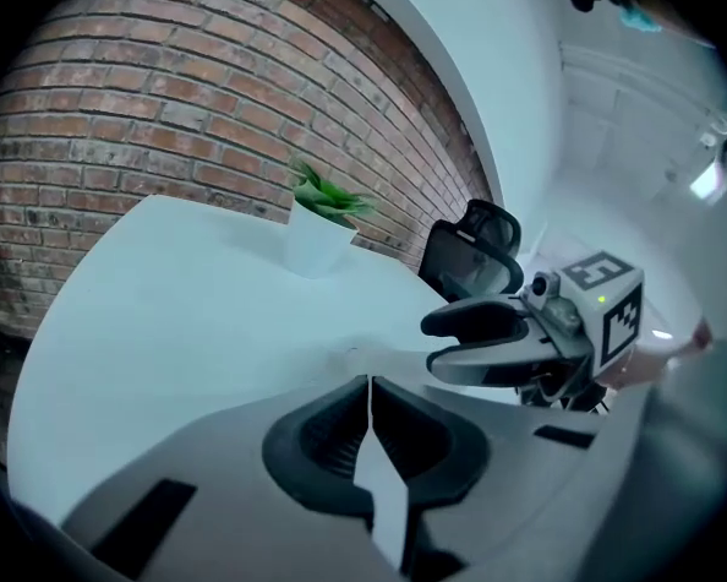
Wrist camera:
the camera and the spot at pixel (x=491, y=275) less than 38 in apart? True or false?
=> true
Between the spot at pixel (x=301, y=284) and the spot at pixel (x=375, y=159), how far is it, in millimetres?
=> The actual distance between the spot at pixel (x=375, y=159) and the spot at pixel (x=301, y=284) is close to 558 mm.
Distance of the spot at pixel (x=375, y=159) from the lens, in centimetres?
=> The camera sees the spot at pixel (x=375, y=159) at a depth of 56.3 cm.
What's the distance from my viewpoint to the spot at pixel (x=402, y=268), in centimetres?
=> The z-distance from the camera to the spot at pixel (x=402, y=268) is 67.5 cm.
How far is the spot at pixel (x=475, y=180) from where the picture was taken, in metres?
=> The z-distance from the camera to the spot at pixel (x=475, y=180) is 0.942 m.
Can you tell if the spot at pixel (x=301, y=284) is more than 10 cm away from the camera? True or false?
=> true
